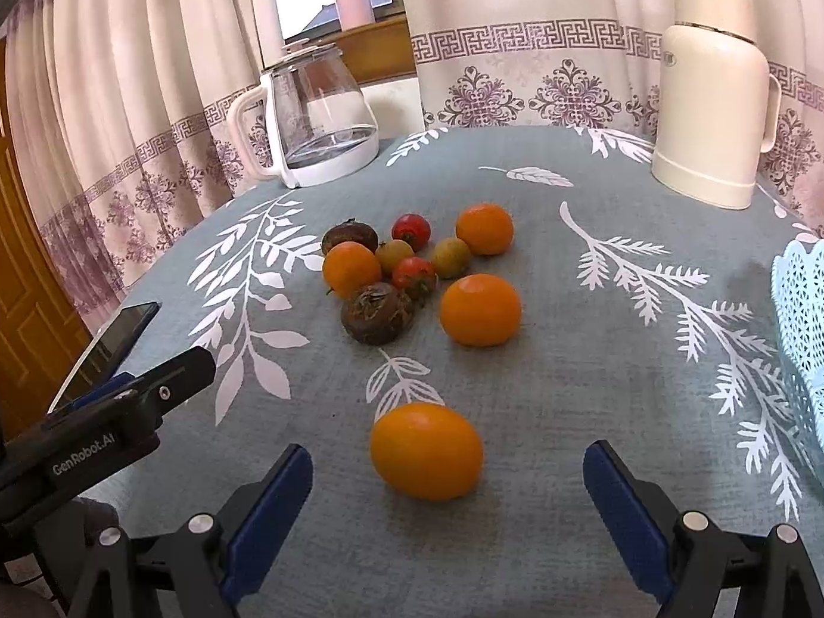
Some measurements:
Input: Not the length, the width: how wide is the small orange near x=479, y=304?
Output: About 4.1 cm
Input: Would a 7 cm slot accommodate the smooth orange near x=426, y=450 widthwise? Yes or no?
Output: Yes
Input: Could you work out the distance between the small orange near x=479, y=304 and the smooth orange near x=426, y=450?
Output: About 8.0 cm
